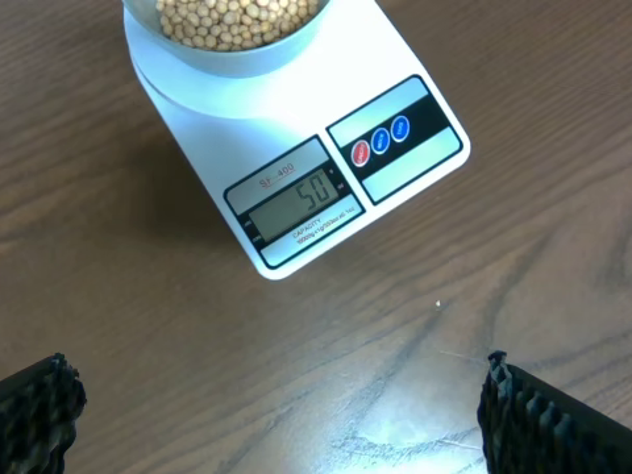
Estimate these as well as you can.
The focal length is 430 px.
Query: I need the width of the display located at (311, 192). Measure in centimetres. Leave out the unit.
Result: 2.0
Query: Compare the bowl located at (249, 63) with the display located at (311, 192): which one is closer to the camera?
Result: bowl
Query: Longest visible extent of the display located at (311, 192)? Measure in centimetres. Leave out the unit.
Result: 5.1
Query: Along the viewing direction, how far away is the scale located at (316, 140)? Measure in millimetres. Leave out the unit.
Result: 256
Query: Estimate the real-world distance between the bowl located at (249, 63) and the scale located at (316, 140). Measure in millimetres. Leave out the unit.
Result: 61
